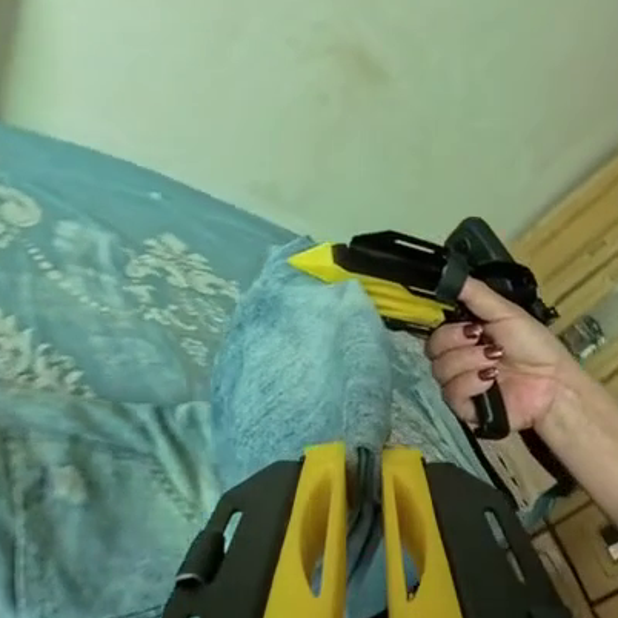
the spot at (572, 139) depth (from camera): 6 feet.
the spot at (378, 200) camera distance: 6 feet.
the spot at (531, 223) distance from viewpoint: 7 feet.
the spot at (199, 177) camera depth: 4 feet.
the spot at (505, 97) distance to camera: 5 feet.
depth at the spot at (571, 546): 5 feet.
